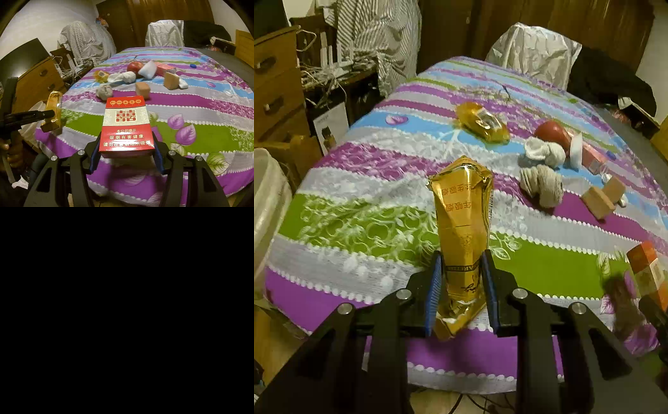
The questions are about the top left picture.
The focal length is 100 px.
<question>I'm about to grab the red-and-white cardboard cigarette box at (x=126, y=126). How wide is it?</question>
<answer>roughly 5.3 centimetres</answer>
